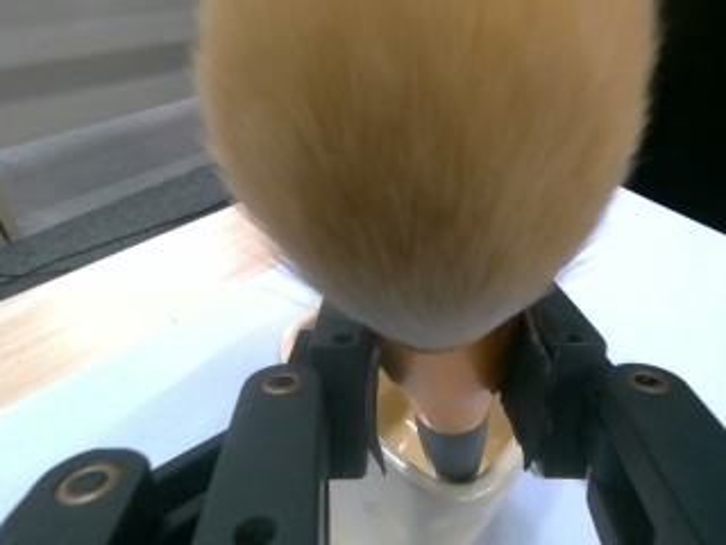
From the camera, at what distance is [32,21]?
3.668 feet

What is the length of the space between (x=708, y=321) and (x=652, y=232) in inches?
4.01

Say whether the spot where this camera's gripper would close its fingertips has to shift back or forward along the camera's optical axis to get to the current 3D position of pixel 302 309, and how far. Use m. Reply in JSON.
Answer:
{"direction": "forward", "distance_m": 0.200}

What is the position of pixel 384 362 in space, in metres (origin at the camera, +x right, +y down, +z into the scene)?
(0.004, 0.016, 0.090)

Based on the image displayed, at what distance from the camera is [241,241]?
391mm

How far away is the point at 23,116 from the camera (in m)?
1.20

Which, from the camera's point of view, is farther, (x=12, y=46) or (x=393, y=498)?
(x=12, y=46)

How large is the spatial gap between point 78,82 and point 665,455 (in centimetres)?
148.3

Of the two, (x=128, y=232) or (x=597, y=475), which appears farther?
(x=128, y=232)

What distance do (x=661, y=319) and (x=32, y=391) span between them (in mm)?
396

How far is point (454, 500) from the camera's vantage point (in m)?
0.10

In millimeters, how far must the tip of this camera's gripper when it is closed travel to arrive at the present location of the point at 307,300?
212

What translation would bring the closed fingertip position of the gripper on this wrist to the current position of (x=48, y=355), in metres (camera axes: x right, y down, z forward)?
(-0.200, 0.041, 0.185)

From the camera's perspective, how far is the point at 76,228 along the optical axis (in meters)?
1.41

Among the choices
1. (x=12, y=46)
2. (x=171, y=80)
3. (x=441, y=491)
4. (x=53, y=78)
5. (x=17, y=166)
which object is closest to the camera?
(x=441, y=491)

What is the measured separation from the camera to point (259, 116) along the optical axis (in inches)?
2.02

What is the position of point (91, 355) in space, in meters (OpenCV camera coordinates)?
(-0.161, 0.049, 0.301)

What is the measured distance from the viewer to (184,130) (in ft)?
5.49

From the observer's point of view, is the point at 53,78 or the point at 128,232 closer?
the point at 53,78

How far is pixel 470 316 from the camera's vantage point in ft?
0.20

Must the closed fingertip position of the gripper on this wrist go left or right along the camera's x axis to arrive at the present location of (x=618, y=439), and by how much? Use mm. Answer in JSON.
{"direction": "right", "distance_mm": 18}

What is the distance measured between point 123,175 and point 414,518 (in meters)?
1.67

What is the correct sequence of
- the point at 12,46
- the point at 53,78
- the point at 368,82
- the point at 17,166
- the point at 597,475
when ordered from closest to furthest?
1. the point at 368,82
2. the point at 597,475
3. the point at 12,46
4. the point at 53,78
5. the point at 17,166

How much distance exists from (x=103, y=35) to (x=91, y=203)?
1.573ft

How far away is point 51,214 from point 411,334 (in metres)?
1.61

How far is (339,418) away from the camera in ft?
0.26

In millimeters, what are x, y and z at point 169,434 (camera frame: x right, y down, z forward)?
(-94, 79, 244)
